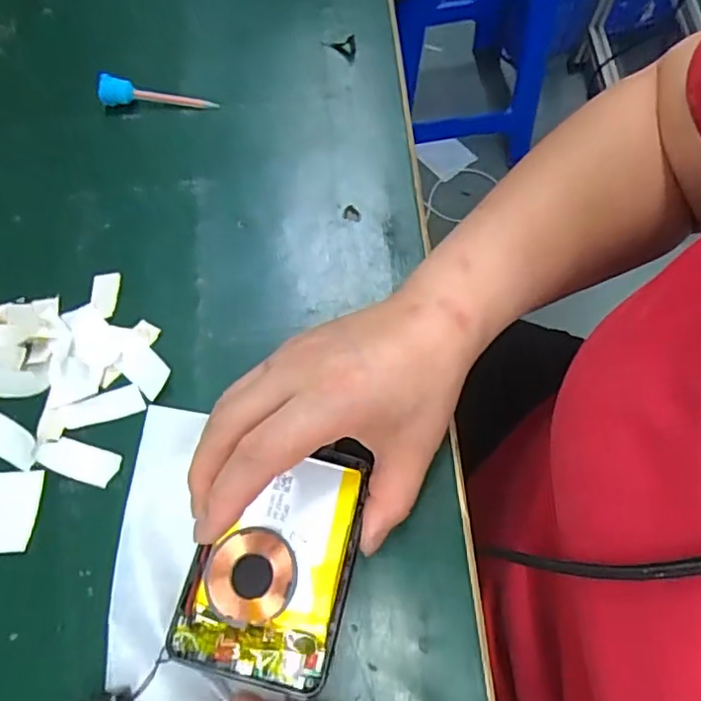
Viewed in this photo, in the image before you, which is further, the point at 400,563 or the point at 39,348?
the point at 39,348

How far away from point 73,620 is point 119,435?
0.296ft

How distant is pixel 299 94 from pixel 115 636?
1.127 ft

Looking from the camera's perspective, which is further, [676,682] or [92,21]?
[92,21]

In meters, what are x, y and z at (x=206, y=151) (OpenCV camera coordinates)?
(-0.094, -0.130, 0.388)

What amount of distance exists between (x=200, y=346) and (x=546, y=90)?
1366 millimetres

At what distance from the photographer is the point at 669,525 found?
18.7 cm

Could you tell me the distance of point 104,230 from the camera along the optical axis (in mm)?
367

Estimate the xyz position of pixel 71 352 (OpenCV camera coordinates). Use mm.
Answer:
(-156, 1, 333)

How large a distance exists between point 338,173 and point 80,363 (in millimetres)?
192

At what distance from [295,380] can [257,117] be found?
225 millimetres

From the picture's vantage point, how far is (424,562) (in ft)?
0.960

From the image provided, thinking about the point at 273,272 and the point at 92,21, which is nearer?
the point at 273,272

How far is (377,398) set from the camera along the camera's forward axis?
25.2 centimetres

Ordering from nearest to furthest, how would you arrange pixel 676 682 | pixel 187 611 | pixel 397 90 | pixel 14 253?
1. pixel 676 682
2. pixel 187 611
3. pixel 14 253
4. pixel 397 90

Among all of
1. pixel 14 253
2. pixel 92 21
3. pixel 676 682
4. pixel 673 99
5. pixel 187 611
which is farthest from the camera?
pixel 92 21

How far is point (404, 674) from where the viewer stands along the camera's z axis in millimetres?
276

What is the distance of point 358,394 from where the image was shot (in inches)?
9.77

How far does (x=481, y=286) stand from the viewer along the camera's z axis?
286 mm

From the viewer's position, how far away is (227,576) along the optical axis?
0.264 meters

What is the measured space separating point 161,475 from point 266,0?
1.204 ft

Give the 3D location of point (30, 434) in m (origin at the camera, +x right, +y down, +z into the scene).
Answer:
(-0.171, 0.045, 0.316)

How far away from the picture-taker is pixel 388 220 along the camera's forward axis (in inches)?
14.33
